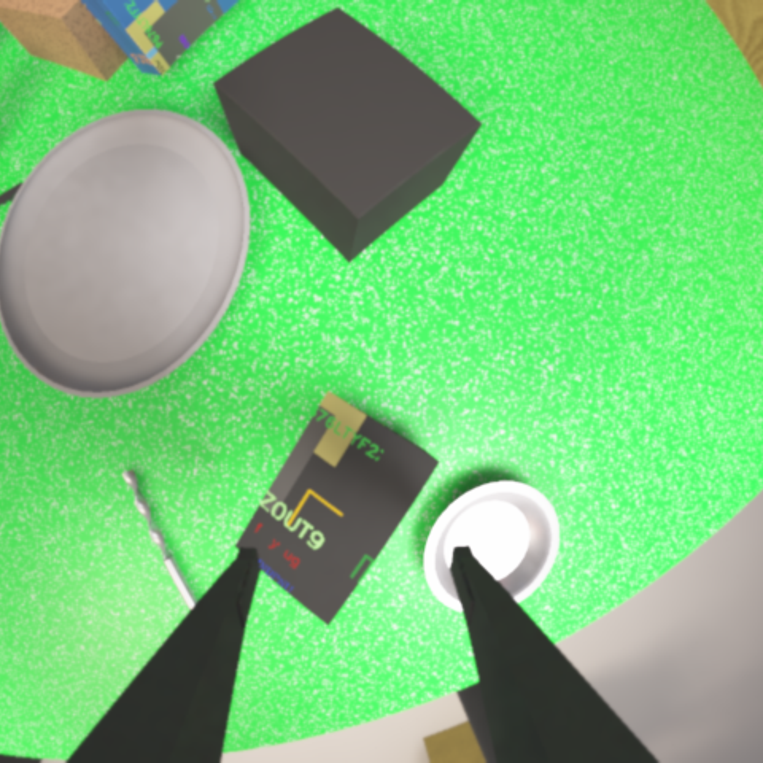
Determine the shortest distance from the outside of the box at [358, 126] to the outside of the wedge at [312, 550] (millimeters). 55
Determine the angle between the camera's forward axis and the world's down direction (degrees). 7
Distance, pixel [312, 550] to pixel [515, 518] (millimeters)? 94
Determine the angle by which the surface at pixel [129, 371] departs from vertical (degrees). 70
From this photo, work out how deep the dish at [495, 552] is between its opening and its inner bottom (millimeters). 10
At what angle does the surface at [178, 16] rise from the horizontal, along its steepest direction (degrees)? 74
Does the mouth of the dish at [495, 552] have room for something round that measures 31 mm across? Yep
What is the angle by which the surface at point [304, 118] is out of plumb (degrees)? 90
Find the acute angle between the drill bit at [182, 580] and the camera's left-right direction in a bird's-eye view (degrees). 69
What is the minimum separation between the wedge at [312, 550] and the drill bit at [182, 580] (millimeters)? 30
